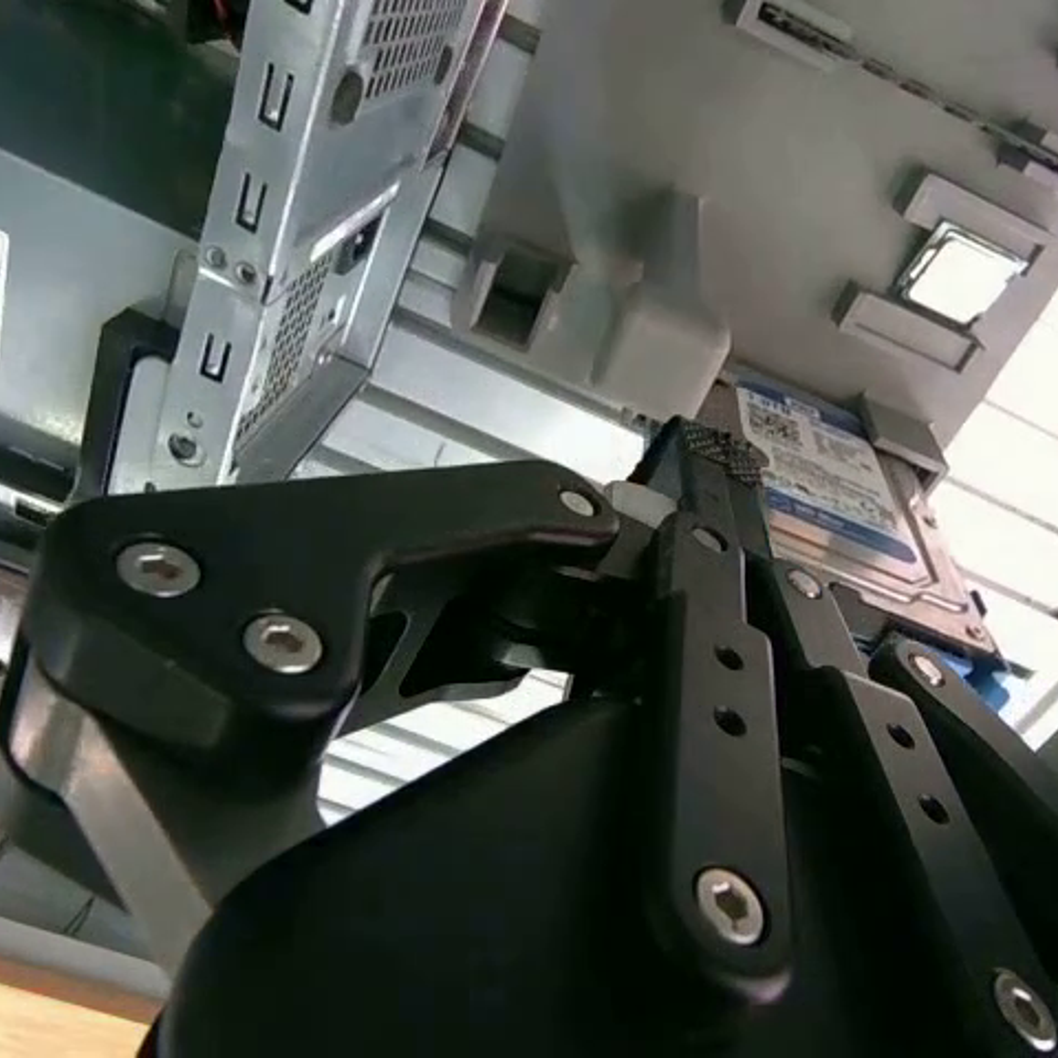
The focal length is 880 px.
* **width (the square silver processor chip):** 0.037 metres
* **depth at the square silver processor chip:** 0.332 metres
